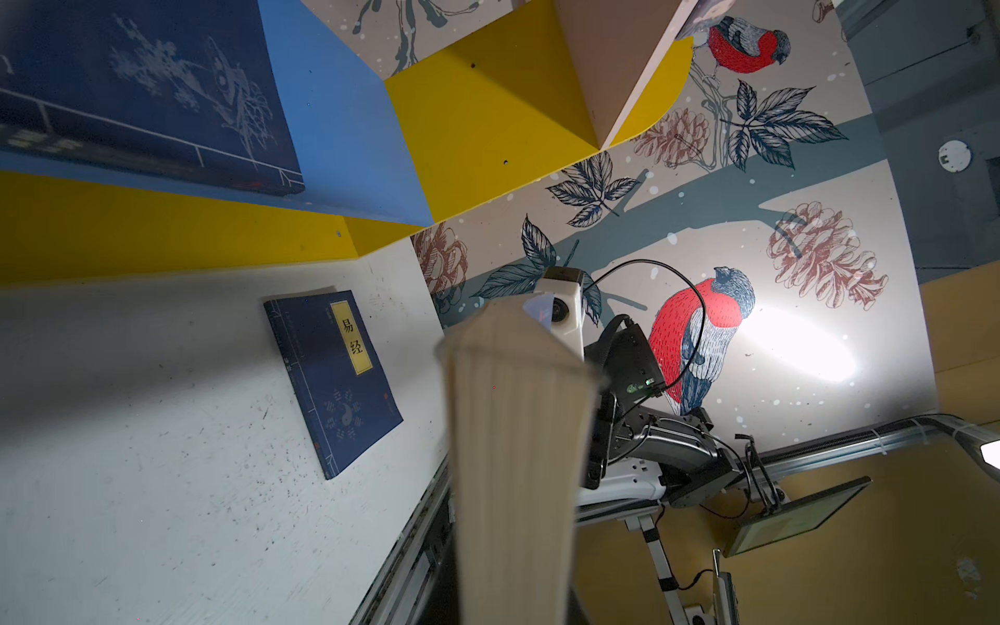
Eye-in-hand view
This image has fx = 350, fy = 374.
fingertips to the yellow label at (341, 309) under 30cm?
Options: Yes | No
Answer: No
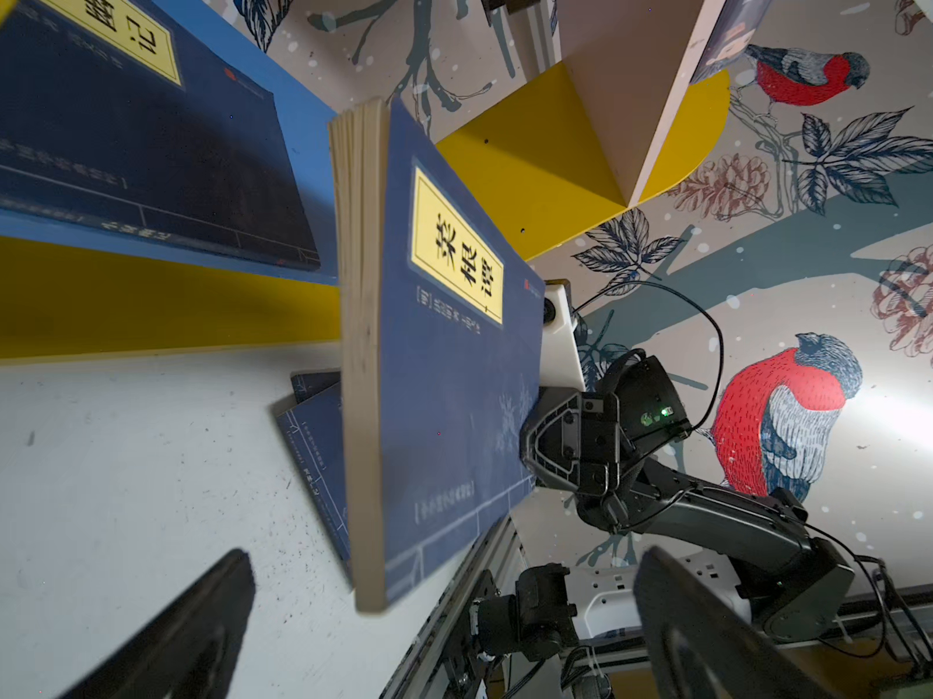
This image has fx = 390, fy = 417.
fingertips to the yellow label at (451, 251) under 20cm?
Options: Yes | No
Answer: Yes
